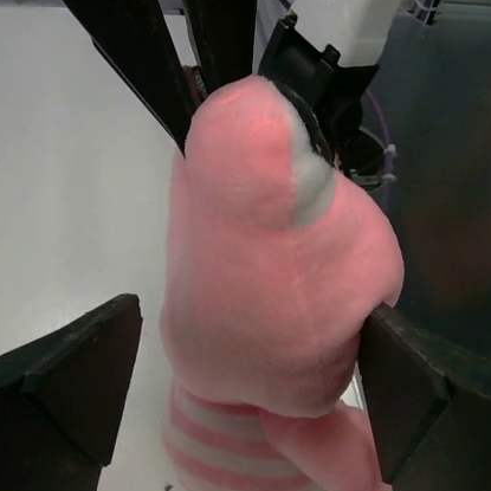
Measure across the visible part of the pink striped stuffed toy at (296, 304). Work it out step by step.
Actual size ≈ 5.6 cm
Opposite edges: (166, 295), (370, 310)
Size in the image = √((370 - 166)² + (310 - 295)²) = 205 px
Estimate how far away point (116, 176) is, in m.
0.432
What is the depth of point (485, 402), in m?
0.067
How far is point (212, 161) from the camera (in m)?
0.102
